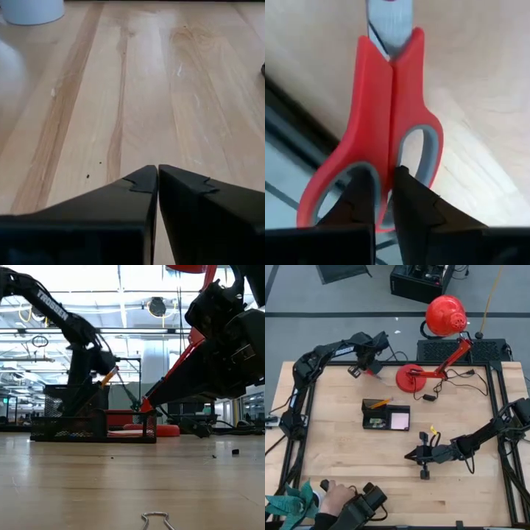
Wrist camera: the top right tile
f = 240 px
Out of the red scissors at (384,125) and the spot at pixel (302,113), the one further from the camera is the spot at pixel (302,113).
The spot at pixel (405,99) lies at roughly 96 millimeters from the camera.
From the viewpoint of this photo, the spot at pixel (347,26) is 95 millimeters away.
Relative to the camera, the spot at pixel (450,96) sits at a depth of 120 millimeters.
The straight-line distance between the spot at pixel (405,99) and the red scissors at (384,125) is 14 millimeters.
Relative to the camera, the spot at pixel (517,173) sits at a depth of 156 millimeters.
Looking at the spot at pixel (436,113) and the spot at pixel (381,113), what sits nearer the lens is the spot at pixel (381,113).
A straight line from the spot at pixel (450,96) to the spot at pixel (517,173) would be 73 millimeters long.
